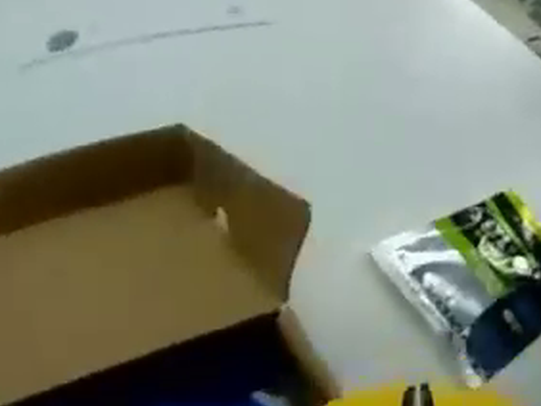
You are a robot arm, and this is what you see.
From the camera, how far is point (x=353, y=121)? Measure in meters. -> 0.355 m
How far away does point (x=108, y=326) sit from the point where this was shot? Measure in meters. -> 0.145 m
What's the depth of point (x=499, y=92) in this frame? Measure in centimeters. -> 43.7 cm
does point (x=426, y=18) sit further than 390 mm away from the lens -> Yes
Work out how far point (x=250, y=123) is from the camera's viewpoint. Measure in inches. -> 13.3 in
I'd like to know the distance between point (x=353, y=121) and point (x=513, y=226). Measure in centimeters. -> 17.0 cm
